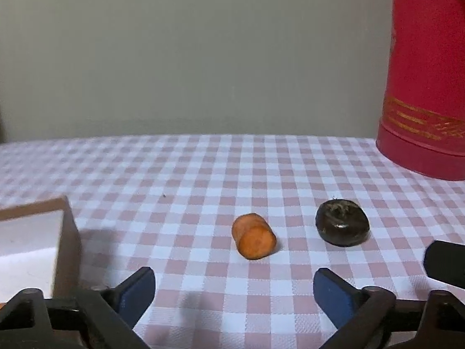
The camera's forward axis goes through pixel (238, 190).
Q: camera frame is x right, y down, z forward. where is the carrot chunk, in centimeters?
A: (1.4, 3.2, 21.5)
